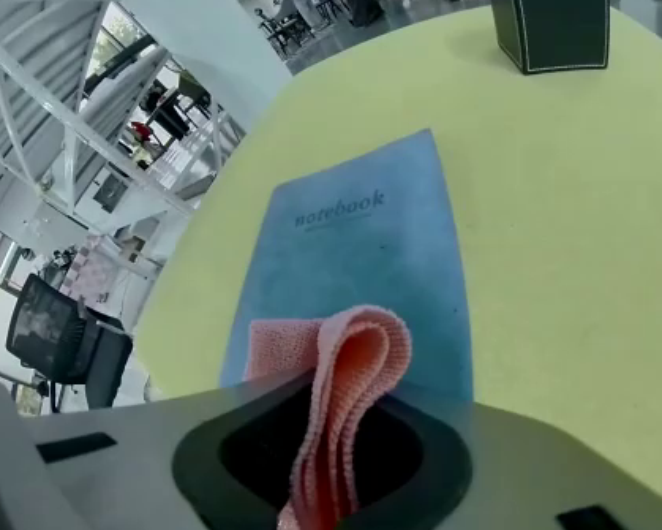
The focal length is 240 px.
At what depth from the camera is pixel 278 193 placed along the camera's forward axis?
209 mm

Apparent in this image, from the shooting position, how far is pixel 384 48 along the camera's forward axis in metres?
0.290

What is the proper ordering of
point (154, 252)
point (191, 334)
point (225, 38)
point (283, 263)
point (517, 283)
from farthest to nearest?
point (154, 252), point (225, 38), point (191, 334), point (283, 263), point (517, 283)

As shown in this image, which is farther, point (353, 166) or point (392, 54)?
point (392, 54)

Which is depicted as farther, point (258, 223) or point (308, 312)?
point (258, 223)

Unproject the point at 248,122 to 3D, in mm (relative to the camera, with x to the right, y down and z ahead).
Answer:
(-343, -591, 877)

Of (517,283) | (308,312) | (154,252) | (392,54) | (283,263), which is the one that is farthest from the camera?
(154,252)

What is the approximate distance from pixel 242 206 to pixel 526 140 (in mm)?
271

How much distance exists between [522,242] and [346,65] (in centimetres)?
39.4

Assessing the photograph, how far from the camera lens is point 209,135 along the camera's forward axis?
34.19 inches

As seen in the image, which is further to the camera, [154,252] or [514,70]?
[154,252]

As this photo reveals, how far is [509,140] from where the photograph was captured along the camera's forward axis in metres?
0.126

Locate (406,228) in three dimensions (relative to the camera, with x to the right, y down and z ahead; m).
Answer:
(0.041, -0.019, 0.124)

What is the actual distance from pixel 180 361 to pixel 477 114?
0.328 metres

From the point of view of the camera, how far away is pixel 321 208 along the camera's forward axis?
0.556 ft

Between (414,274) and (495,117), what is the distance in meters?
0.141

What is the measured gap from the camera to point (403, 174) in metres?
0.141

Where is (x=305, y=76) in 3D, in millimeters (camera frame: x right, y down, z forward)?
(-50, -376, 402)

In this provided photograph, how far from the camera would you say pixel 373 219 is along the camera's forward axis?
139 mm

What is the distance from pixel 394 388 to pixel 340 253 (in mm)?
80

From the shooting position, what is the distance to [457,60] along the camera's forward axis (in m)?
0.191

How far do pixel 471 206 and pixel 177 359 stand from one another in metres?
0.267

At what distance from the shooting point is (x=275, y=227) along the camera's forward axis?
18.8 cm
